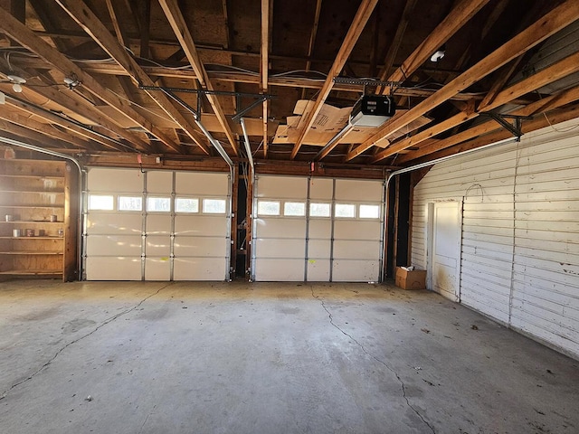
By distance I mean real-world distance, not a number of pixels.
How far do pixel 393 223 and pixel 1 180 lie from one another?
871cm

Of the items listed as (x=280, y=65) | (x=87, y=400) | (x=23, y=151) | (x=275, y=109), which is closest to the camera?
(x=87, y=400)

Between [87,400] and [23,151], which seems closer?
[87,400]

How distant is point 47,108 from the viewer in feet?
11.1

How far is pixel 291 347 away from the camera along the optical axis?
9.87ft

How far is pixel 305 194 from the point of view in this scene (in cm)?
607

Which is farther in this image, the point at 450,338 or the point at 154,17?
the point at 450,338

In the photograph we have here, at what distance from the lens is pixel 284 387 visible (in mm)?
2314

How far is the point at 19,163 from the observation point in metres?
5.45

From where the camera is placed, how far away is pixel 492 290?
406 cm

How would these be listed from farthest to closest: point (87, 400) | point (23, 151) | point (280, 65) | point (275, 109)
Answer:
point (23, 151) → point (275, 109) → point (280, 65) → point (87, 400)

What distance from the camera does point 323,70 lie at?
9.33ft

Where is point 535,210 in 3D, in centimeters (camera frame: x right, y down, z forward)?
(329, -9, 346)

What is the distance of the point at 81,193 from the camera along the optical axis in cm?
557

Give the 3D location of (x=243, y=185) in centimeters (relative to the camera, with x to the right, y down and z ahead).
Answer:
(-110, -75, 620)

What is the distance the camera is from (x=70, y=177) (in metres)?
5.38

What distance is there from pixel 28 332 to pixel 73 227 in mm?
2981

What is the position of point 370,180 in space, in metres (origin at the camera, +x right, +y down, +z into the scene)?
(1.96, -0.89, 6.25)

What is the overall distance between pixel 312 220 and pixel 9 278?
657 centimetres

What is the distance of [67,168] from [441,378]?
7.14 metres

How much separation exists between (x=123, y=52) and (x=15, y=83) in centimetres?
130

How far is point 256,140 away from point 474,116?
3822 millimetres

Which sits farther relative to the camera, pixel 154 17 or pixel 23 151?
pixel 23 151
